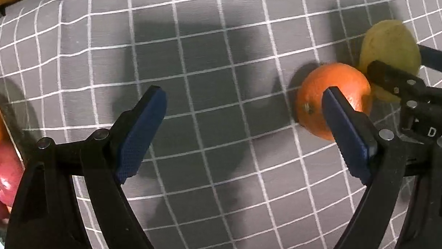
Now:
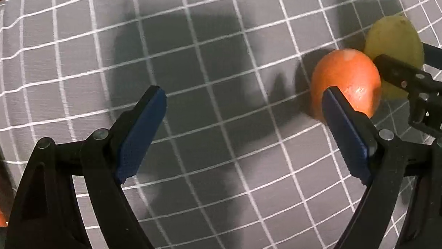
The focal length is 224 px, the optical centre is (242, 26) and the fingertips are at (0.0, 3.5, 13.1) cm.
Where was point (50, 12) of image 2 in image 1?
[125, 14]
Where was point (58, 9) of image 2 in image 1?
[134, 12]
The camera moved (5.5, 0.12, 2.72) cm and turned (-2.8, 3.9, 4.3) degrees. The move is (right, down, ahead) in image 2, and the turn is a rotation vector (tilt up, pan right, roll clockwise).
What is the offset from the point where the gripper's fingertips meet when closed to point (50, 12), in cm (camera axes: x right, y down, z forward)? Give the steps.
Match in image 1: (125, 14)
Lens distortion: too large to triangulate
Depth by eye ≈ 14.4 cm
Right of the camera ≈ -17.1 cm
Down from the camera ≈ -1.2 cm
Offset = (right, down, depth) − fingertips = (-17.1, -1.2, 14.4) − (0.0, 3.5, 13.1) = (-17.1, -4.7, 1.3) cm
Would closing now pinch that exact spot? no
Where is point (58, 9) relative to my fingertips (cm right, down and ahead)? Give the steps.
Match in image 1: (134, 12)
Lens distortion: too large to triangulate
Depth by eye ≈ 14.8 cm
Right of the camera ≈ -16.3 cm
Down from the camera ≈ -1.5 cm
Offset = (right, down, depth) − fingertips = (-16.3, -1.5, 14.8) − (0.0, 3.5, 13.1) = (-16.3, -5.0, 1.7) cm
Would closing now pinch that exact spot? no
